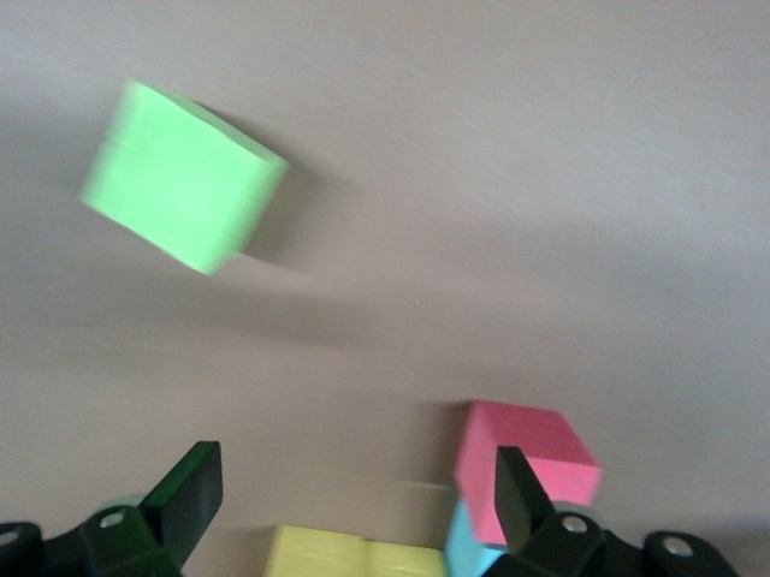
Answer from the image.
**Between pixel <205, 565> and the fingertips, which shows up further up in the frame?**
the fingertips

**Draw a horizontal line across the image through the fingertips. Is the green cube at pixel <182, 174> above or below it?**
above

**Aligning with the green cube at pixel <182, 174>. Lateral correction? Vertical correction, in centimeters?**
left by 8.0, up by 11.0

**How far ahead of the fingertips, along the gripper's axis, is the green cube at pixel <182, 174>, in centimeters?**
4.8

